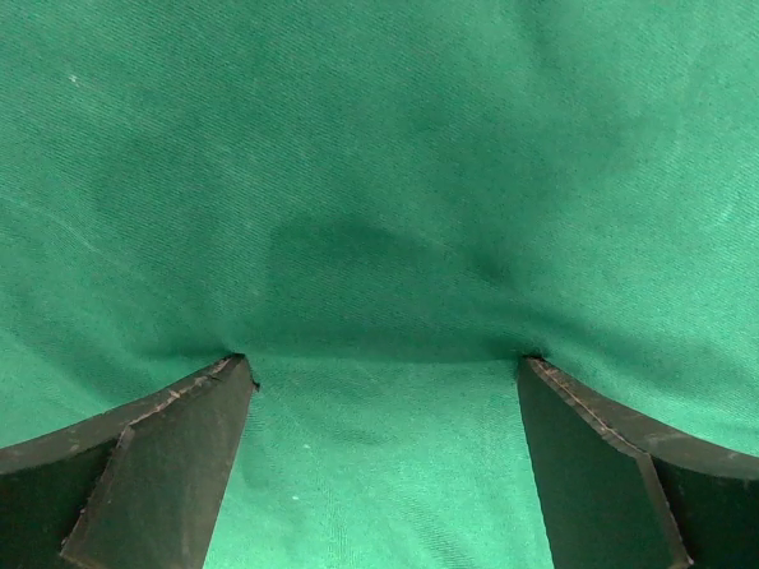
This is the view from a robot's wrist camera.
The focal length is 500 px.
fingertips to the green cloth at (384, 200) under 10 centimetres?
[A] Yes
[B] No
A

